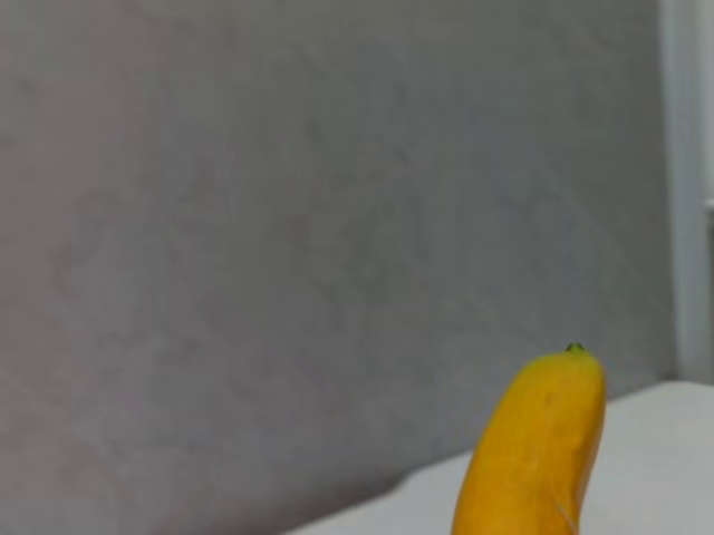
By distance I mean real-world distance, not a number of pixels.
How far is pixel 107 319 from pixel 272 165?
183mm

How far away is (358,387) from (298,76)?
284 mm

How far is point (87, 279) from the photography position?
1.655ft

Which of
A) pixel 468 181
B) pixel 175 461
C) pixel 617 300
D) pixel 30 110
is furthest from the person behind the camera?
pixel 617 300

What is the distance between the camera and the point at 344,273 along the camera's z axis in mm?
616

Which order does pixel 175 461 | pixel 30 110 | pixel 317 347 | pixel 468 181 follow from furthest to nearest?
pixel 468 181
pixel 317 347
pixel 175 461
pixel 30 110

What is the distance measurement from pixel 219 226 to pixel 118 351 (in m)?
0.12

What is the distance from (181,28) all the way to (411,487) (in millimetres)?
452

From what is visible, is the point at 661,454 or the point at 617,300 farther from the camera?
the point at 617,300

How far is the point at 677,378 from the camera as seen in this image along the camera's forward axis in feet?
2.83

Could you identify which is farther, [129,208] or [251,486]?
[251,486]

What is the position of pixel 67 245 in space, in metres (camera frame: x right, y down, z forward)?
(-0.204, -0.018, 0.497)

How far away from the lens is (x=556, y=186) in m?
0.74

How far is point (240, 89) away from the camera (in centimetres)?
56.1

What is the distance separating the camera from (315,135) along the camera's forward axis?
597 millimetres

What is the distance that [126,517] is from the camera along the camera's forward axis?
0.53 meters

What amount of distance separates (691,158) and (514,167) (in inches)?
10.69

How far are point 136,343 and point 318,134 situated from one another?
0.771 feet

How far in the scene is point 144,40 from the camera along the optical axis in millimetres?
522

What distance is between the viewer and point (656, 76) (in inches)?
32.37

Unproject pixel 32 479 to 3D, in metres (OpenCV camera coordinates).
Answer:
(-0.226, 0.150, 0.491)

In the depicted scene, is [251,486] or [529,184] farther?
[529,184]

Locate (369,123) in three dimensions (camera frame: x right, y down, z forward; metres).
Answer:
(0.019, -0.136, 0.625)
